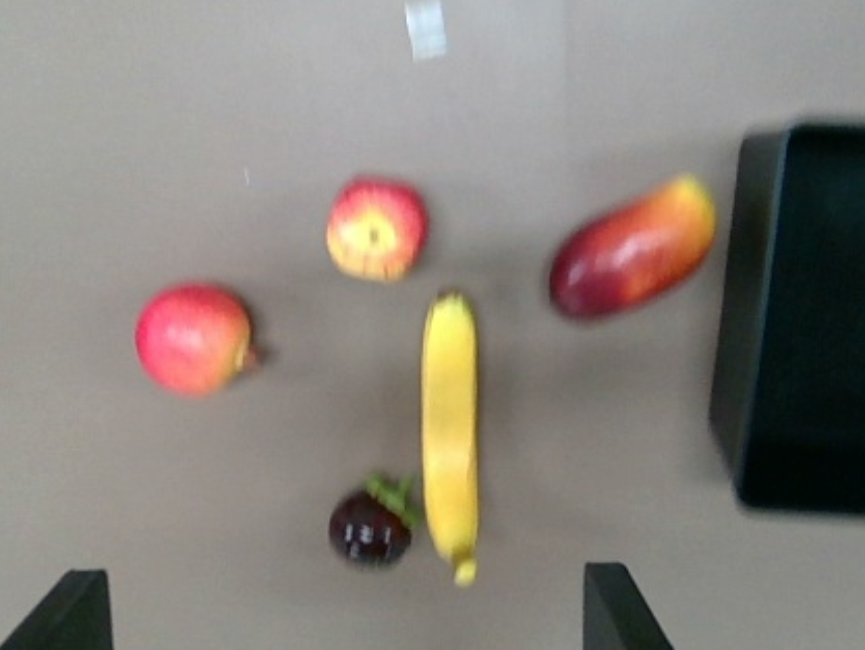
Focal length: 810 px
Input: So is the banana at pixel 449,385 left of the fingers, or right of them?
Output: right
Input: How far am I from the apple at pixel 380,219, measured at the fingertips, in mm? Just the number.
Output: 359
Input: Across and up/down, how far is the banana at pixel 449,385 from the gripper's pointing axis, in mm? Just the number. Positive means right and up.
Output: 42, -44
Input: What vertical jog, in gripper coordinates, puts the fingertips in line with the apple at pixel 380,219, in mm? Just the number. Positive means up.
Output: 71
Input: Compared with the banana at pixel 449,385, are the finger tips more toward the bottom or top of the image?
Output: bottom
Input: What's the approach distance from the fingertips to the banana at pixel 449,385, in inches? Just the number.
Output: 15.3
